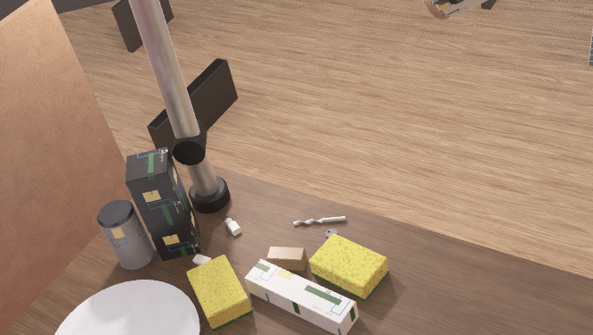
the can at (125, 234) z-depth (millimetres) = 1176
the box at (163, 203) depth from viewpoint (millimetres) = 1152
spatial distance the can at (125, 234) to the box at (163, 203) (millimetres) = 91
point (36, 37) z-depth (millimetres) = 1340
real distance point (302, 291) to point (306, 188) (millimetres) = 1566
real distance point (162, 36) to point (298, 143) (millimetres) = 1795
